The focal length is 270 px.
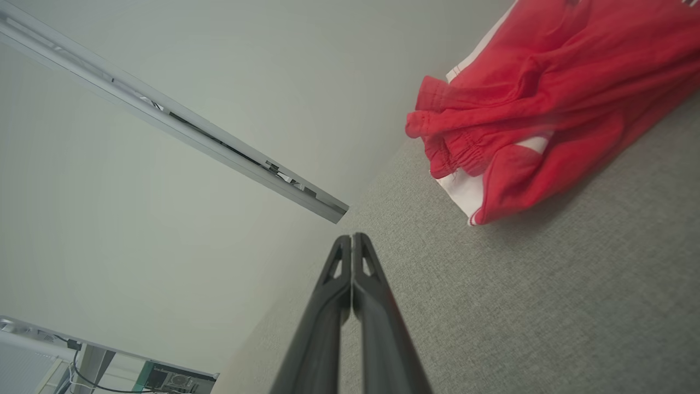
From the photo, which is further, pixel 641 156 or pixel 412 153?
pixel 412 153

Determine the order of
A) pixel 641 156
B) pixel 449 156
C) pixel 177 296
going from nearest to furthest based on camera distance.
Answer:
1. pixel 641 156
2. pixel 449 156
3. pixel 177 296

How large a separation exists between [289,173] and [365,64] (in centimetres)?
31.5

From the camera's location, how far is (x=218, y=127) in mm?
630

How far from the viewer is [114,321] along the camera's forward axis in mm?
894

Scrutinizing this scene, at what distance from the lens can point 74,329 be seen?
2.934 ft

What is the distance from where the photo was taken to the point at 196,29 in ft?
1.736

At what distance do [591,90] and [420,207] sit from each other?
0.175 meters

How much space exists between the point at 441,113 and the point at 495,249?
0.117 meters

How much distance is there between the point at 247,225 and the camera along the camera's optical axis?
2.491ft

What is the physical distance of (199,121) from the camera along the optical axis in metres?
0.619

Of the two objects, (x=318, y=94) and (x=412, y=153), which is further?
(x=318, y=94)

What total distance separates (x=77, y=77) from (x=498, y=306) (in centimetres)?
85.2

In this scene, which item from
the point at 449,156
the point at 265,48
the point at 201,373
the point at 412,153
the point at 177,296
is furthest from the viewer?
the point at 201,373

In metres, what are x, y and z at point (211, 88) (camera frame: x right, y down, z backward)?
(-0.303, -0.288, -0.587)

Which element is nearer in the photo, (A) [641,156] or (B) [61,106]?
(A) [641,156]

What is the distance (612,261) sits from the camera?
14.4 cm

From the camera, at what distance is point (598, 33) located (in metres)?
0.153

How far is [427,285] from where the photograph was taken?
0.234 meters

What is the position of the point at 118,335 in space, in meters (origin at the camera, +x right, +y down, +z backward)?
(-0.816, 0.413, -0.925)

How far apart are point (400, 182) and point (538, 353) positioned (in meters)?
0.267

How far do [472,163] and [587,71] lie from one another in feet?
0.277

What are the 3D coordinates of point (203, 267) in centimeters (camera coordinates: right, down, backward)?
(-44.3, 14.7, -81.6)
